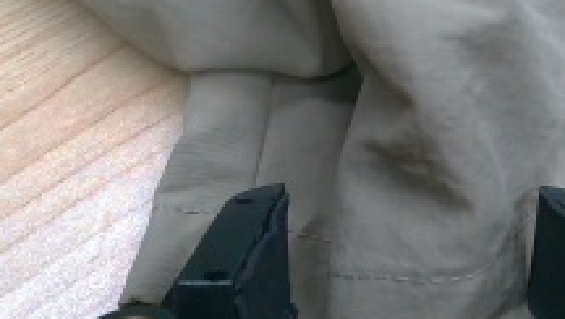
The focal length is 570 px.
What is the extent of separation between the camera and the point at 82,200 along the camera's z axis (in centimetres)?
12.3

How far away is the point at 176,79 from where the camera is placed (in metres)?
0.13

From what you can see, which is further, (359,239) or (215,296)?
(359,239)

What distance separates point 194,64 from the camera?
11.8cm

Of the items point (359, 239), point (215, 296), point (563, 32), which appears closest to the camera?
point (215, 296)

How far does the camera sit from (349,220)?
0.09 metres

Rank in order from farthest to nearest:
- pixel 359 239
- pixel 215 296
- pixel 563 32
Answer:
pixel 563 32
pixel 359 239
pixel 215 296

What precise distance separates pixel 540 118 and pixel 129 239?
0.265ft

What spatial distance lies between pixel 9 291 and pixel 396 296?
7.5 cm

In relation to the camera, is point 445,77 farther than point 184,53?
No

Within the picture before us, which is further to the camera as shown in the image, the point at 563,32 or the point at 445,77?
the point at 563,32

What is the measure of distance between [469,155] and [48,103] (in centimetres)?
9.4

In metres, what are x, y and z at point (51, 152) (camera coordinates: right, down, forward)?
(-0.049, -0.001, 0.129)

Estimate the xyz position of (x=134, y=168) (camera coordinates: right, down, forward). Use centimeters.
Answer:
(-3.1, 0.2, 12.4)

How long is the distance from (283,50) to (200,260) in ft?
0.18

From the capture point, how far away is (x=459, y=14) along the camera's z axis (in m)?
0.09

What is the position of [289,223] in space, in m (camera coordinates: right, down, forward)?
(0.001, 0.011, 0.100)

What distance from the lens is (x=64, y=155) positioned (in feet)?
0.42

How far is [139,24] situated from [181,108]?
0.064 ft

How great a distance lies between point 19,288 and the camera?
4.51 inches

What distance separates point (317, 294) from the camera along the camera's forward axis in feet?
0.31

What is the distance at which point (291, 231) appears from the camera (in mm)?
100

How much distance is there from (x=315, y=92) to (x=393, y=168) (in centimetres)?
3.0
